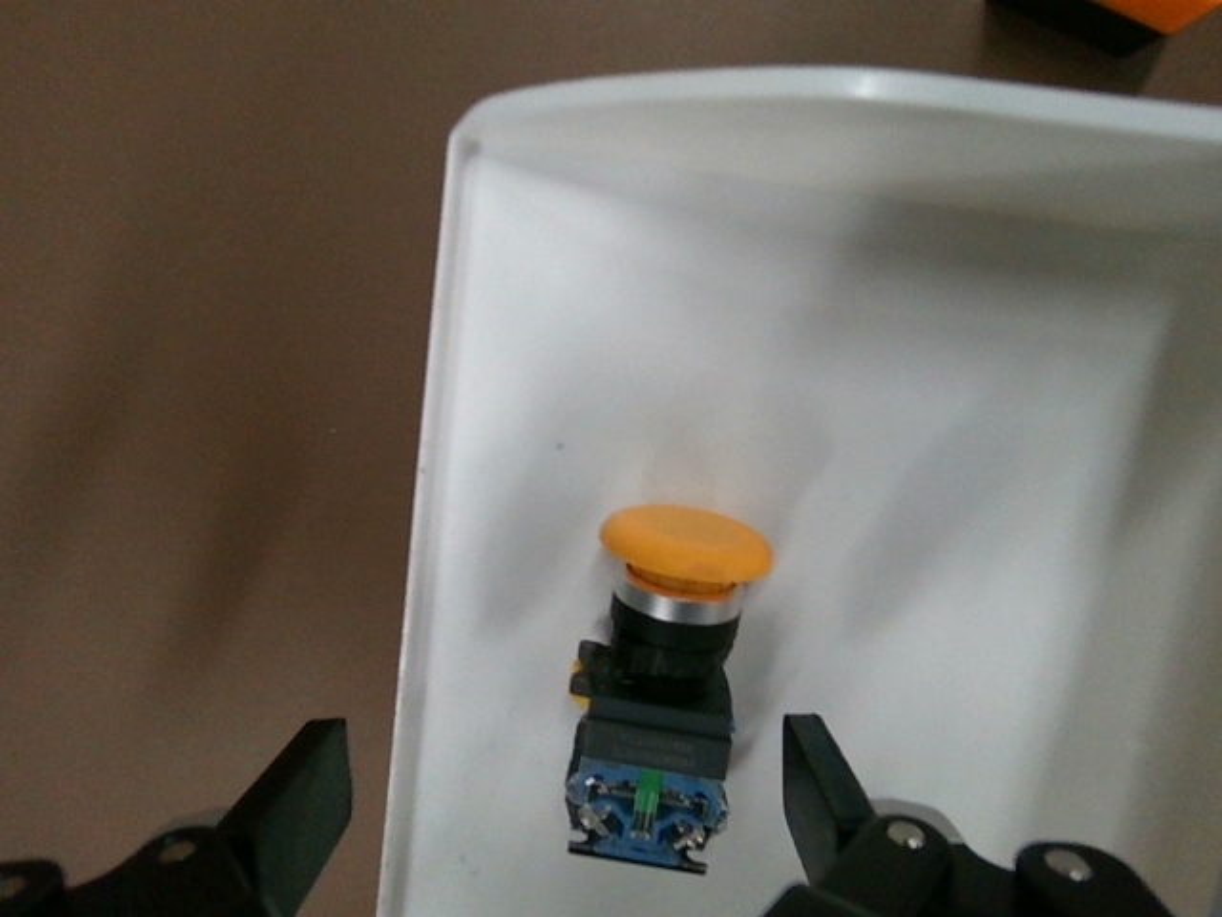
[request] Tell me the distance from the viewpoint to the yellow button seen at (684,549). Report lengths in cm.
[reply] 18.1 centimetres
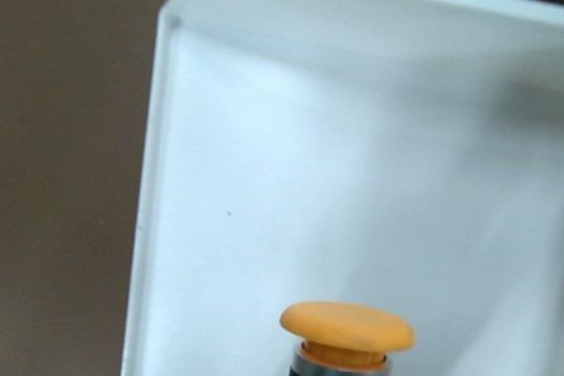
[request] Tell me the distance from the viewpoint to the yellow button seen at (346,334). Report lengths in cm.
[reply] 14.0 centimetres
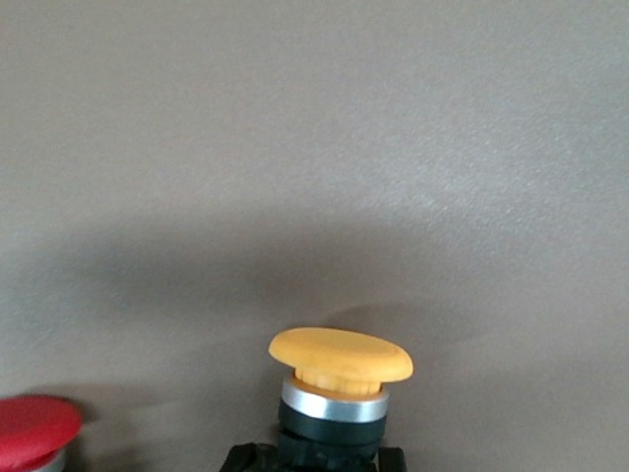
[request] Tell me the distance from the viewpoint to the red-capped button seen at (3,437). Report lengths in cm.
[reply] 14.4 centimetres
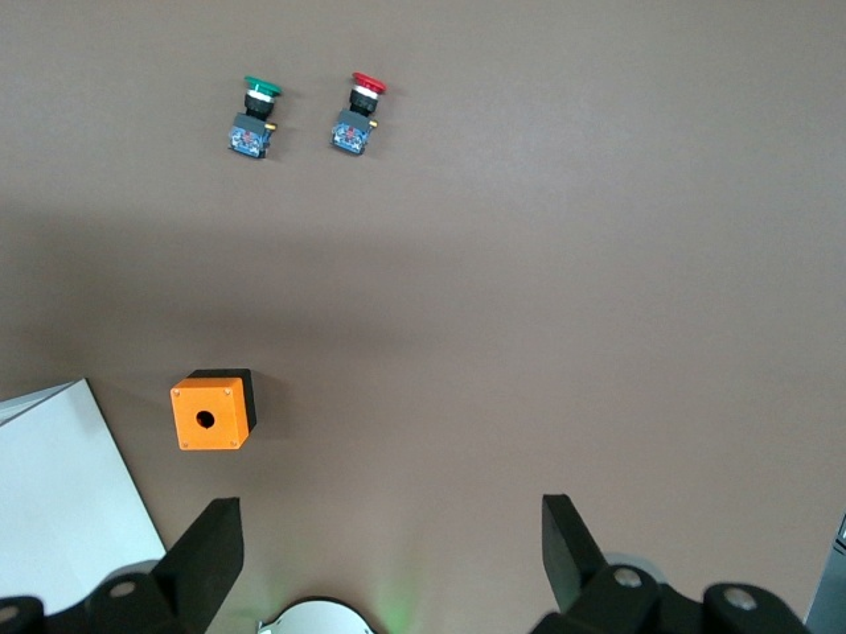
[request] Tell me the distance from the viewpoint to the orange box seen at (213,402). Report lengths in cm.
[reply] 58.2 centimetres
